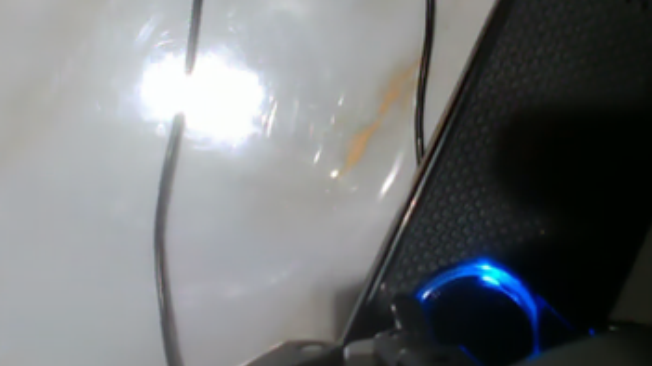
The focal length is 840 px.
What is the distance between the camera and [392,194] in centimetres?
27.1

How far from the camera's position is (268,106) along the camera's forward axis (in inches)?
10.64

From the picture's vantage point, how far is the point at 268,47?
0.269m

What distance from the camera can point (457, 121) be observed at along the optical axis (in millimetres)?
194

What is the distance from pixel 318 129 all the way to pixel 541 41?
9.5cm

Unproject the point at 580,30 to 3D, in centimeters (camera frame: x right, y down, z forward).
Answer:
(5.9, -3.6, 19.3)

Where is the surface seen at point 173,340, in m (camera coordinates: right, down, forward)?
(-0.049, 0.051, 0.277)

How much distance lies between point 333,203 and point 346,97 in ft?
0.113

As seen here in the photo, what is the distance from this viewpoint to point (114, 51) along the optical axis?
27.0cm

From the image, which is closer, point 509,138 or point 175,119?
point 509,138

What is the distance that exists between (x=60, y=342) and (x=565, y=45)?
7.28 inches

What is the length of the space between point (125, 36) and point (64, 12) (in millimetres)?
21

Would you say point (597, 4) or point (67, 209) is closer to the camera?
point (597, 4)

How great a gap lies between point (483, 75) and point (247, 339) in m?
0.128

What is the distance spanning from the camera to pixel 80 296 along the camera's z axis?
27.6 cm

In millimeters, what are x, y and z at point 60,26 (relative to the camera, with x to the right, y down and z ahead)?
(-85, -50, 270)

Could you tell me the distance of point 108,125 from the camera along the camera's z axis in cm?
27.2

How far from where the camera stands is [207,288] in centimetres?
27.5

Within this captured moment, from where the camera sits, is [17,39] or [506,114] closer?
[506,114]

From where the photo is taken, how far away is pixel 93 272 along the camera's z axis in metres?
0.276

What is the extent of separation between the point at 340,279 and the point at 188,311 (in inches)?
1.98
